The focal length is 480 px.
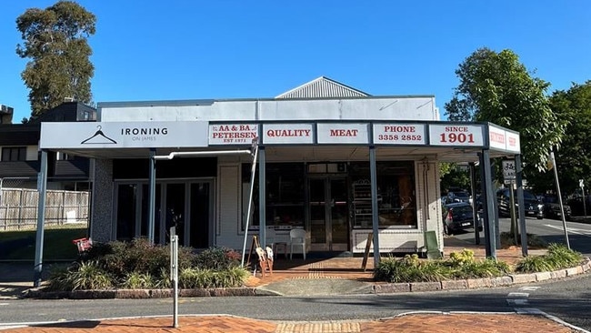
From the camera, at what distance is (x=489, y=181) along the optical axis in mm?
11984

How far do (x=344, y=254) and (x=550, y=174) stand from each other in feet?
79.0

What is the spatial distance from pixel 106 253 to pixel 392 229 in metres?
8.11

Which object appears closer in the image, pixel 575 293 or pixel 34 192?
pixel 575 293

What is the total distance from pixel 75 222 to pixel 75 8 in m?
23.4

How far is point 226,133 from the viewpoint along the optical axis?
11.7m

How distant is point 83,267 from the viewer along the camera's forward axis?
10.6 meters

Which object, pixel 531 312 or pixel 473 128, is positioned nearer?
pixel 531 312

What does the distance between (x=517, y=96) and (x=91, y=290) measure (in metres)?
14.6

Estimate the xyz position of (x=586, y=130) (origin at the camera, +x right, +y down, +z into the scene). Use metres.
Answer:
(19.65, -2.42, 32.44)

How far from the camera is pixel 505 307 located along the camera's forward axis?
7.84m

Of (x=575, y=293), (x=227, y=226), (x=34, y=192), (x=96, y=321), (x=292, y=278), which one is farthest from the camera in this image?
(x=34, y=192)

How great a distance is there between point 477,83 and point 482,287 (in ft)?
32.5

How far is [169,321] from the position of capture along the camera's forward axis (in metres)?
6.98

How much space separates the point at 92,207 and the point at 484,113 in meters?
13.7

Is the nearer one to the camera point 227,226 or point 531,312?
point 531,312

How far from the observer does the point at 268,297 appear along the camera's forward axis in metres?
9.48

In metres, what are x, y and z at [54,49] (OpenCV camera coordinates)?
(-21.45, -10.38, 42.75)

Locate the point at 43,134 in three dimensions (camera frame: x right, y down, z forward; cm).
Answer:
(-602, -77, 1148)

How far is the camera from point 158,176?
15.2 metres

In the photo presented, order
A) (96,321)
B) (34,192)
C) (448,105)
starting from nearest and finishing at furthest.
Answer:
(96,321)
(34,192)
(448,105)

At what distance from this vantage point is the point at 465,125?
1184 centimetres

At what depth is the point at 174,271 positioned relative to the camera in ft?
21.9
